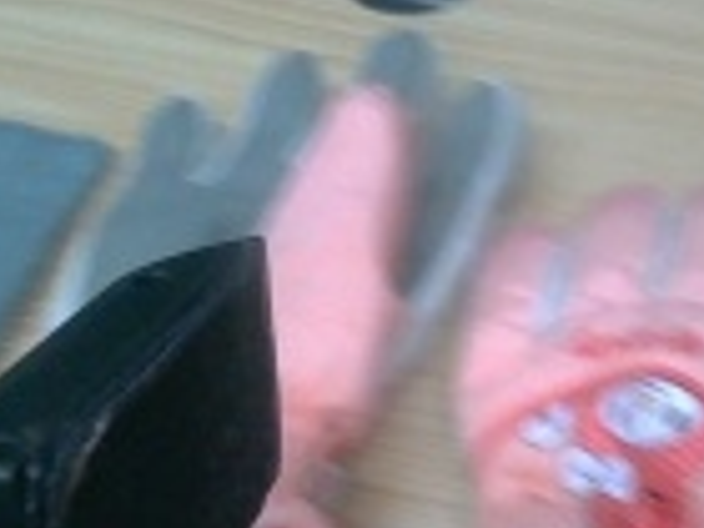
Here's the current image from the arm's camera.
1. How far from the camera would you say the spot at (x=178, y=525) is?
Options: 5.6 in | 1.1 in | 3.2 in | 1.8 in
3.2 in
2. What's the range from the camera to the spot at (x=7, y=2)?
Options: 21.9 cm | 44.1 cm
44.1 cm
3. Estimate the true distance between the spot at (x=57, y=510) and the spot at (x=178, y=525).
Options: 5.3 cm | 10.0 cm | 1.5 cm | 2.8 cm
1.5 cm
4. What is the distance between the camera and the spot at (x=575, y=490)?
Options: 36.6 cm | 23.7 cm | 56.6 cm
23.7 cm
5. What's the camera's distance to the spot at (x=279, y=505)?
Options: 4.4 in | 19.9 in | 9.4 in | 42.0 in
9.4 in
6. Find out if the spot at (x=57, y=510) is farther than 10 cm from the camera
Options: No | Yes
No
